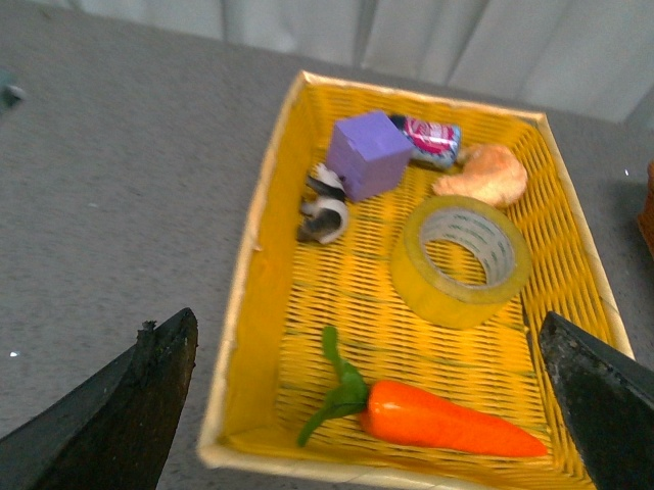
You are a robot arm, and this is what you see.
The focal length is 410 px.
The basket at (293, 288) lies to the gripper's left.
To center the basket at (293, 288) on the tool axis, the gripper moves 3.8 cm to the left and 13.7 cm down.
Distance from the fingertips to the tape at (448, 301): 23.1 cm.
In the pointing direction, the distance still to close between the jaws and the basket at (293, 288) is 20.9 cm.
